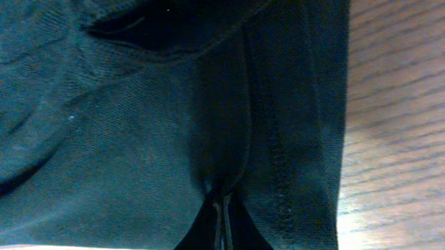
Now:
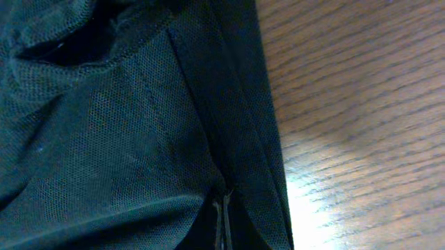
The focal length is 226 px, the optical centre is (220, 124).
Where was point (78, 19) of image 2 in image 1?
out of view
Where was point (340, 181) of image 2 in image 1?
[439, 151]
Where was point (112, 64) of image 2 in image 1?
moved
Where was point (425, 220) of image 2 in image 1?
out of view
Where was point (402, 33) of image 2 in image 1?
out of view
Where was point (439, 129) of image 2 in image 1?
out of view
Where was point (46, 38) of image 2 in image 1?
moved
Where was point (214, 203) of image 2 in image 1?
on the gripper
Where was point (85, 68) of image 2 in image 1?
moved
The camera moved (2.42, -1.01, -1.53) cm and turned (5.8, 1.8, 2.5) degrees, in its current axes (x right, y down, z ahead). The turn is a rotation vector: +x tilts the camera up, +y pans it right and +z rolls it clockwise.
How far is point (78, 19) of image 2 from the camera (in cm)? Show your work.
Match in image 1: out of view, so can't triangulate
Depth ≈ 8.9 cm
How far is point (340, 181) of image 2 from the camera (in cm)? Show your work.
Match in image 1: (439, 151)
Lens distortion: small
Without the rotation = (439, 151) rotated by (-5.8, -1.8, -2.5) degrees = (430, 164)
Disparity in x = 430 - 340 = 90 px
Pixels from centre = 430 - 220 = 210 px
Depth = (focal length * move right - pixels from centre * move ahead) / disparity = (226 * 2.42 - 210 * (-1.53)) / 90 = (546.92 - (-321.3)) / 90 = 868.22 / 90 = 9.6 cm
